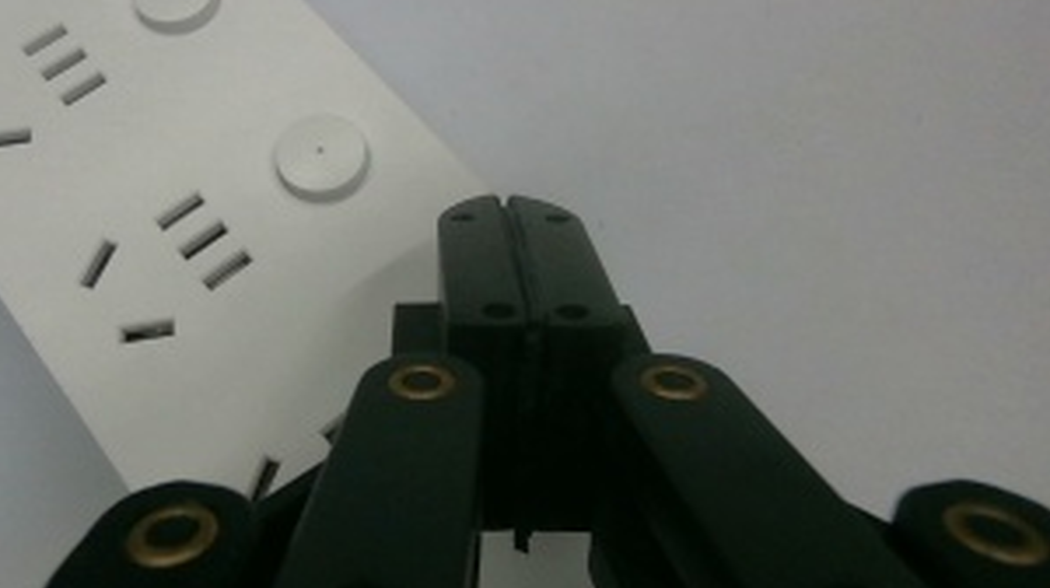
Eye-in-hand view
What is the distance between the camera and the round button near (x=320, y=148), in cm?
Depth: 12.0 centimetres.
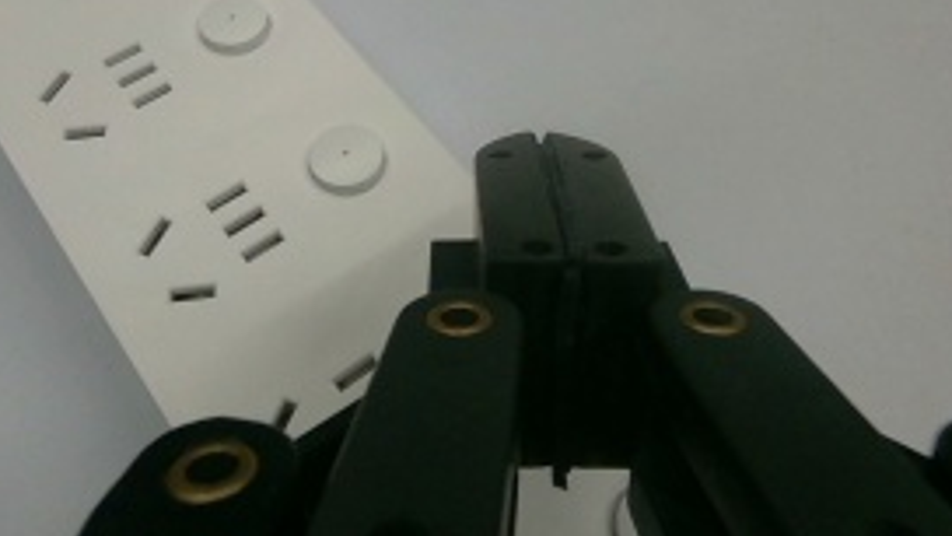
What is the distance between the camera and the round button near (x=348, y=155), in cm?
Depth: 14.4 centimetres.
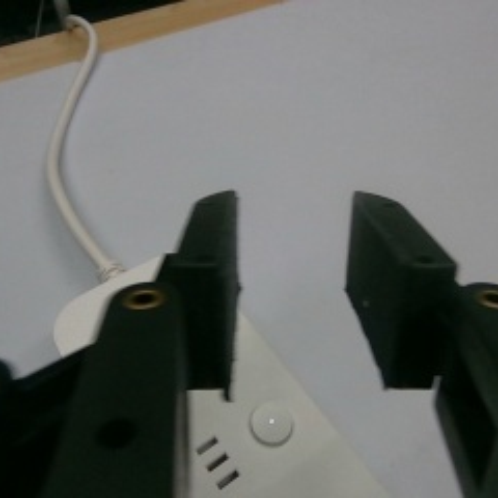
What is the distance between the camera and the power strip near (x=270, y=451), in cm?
Depth: 15.1 centimetres.
